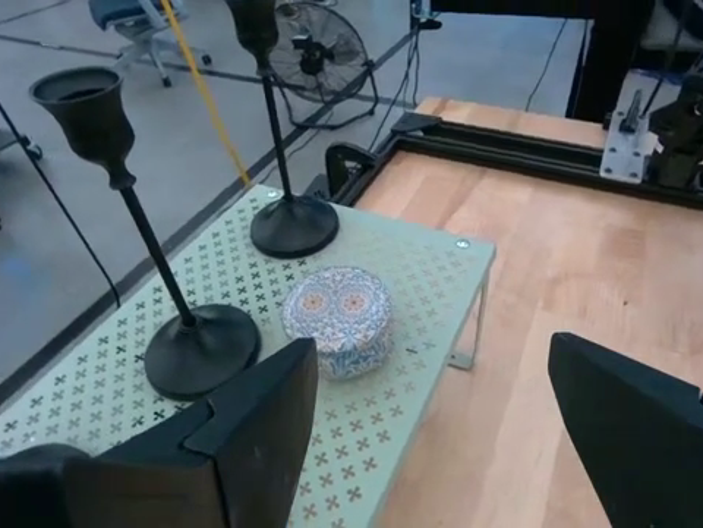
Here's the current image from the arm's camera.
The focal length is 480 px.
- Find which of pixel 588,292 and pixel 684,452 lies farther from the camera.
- pixel 588,292
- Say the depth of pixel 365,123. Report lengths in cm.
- around 257 cm
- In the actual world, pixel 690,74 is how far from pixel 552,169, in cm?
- around 18 cm
